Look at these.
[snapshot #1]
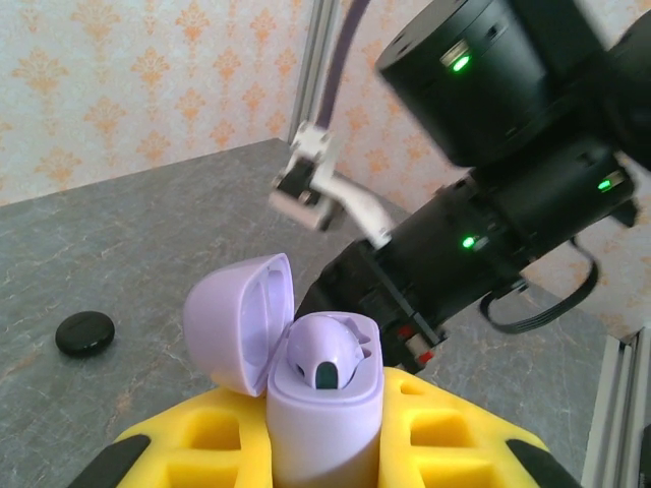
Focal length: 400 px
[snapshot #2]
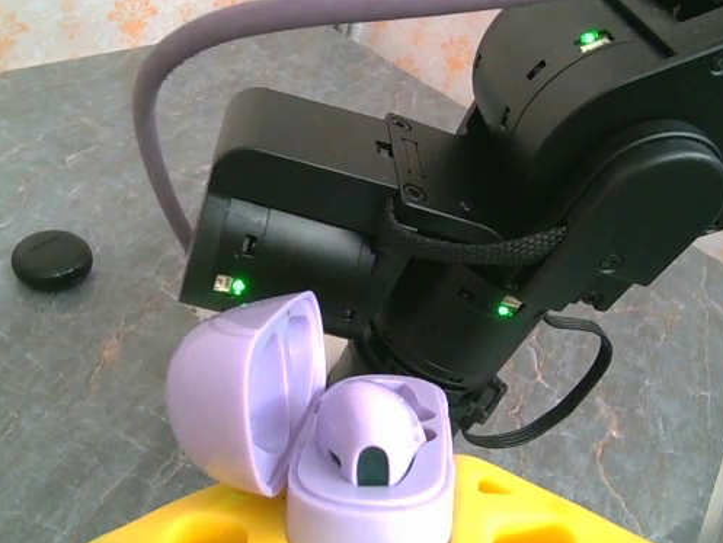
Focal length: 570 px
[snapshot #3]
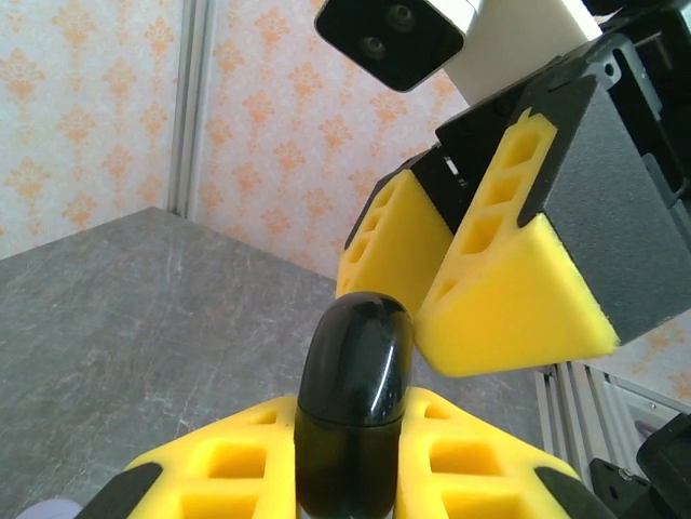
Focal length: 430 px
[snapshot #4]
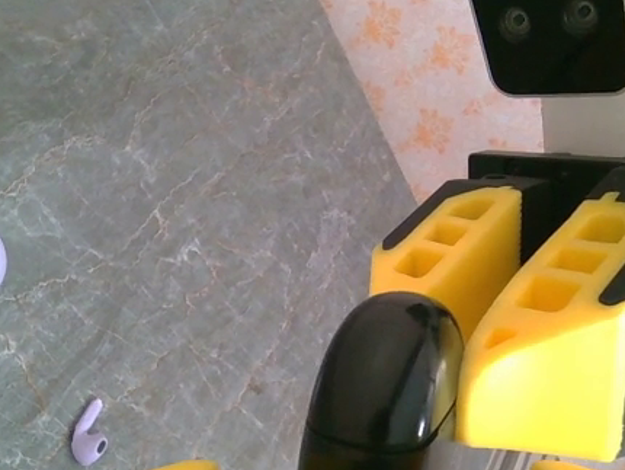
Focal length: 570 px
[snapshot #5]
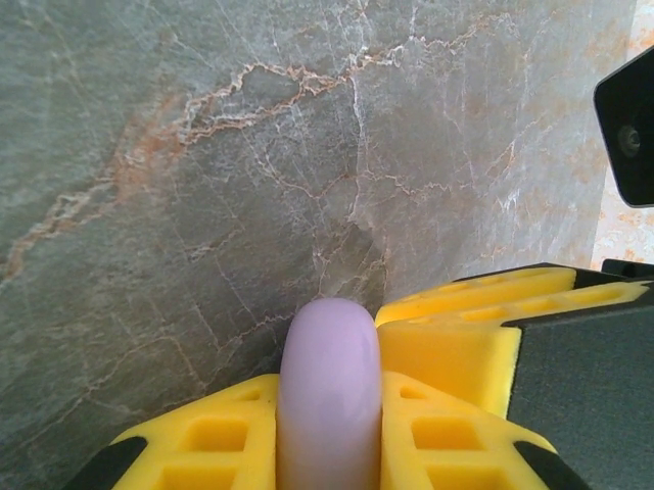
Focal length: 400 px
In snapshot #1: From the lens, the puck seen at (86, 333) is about 37.3 centimetres away.
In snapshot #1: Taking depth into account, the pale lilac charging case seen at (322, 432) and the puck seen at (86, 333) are 38.6 centimetres apart.
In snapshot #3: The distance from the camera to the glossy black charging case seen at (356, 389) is 7.2 centimetres.
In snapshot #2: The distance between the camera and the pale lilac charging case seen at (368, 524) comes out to 6.0 centimetres.
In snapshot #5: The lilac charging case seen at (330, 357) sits 7.3 centimetres from the camera.
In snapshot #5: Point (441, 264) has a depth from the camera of 17.1 centimetres.
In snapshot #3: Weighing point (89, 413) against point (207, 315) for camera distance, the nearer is point (89, 413).
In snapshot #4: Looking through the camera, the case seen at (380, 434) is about 8.0 centimetres away.
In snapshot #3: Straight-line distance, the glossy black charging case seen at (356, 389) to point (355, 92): 64.2 centimetres.
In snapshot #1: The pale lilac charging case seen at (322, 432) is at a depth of 6.0 centimetres.
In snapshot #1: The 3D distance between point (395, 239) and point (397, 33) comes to 62.6 centimetres.
